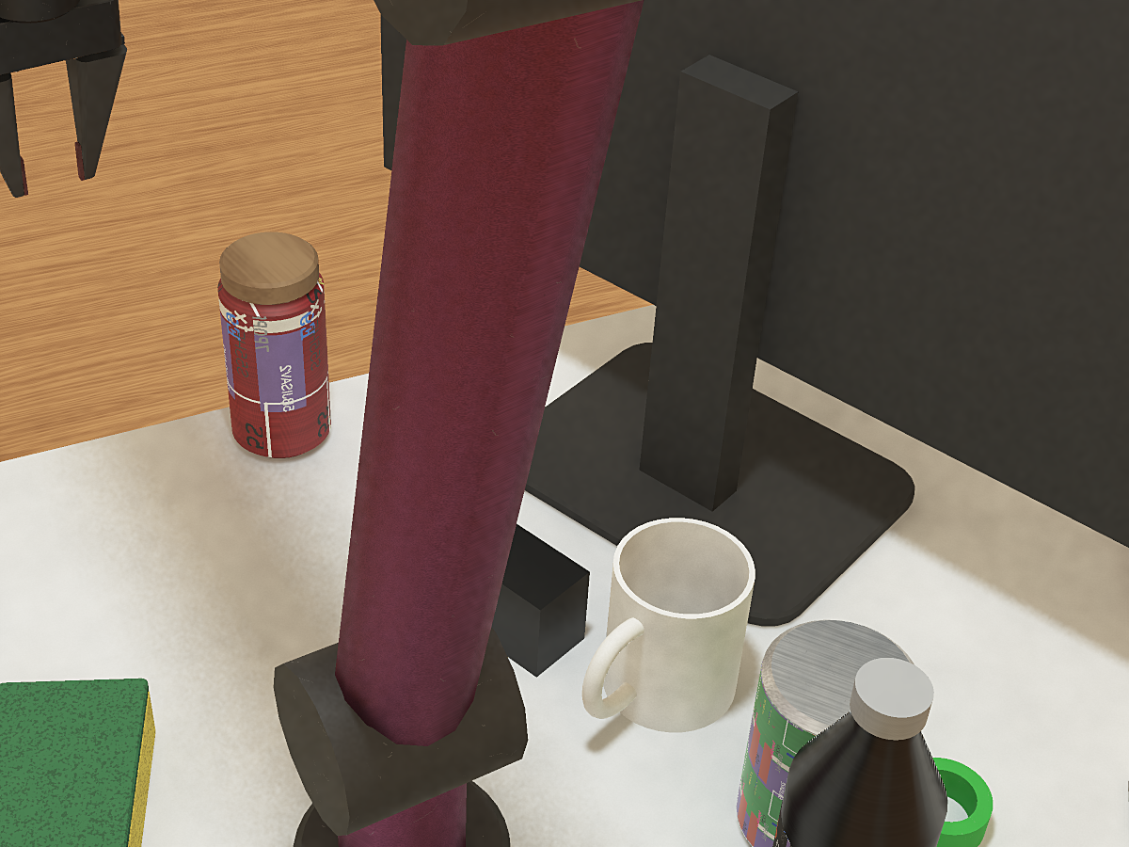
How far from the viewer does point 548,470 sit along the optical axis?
3.366ft

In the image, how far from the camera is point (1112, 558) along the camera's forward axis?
100.5cm

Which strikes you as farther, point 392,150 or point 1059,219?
point 392,150

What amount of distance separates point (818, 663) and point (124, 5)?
239.1 centimetres

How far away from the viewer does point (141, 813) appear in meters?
0.82

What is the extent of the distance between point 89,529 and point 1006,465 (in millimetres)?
517

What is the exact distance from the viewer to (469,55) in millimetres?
417

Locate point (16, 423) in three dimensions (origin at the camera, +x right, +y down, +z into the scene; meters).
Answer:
(-0.655, 0.001, 2.020)

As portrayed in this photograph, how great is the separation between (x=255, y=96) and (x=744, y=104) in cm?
192.5

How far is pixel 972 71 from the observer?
2.553 ft

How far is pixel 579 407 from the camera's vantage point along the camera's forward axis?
107.3cm

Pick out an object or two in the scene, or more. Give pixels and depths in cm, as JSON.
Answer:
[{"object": "monitor", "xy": [852, 270], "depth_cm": 88.1}, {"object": "jar", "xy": [275, 343], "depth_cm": 97.3}]

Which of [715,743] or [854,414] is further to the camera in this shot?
[854,414]

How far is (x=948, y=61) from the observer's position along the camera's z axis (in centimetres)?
78.4

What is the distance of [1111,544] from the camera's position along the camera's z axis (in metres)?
1.01

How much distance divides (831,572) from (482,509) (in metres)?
0.45

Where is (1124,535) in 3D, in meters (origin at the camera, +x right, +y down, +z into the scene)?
(0.281, 0.056, 0.849)

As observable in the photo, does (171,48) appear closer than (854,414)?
No
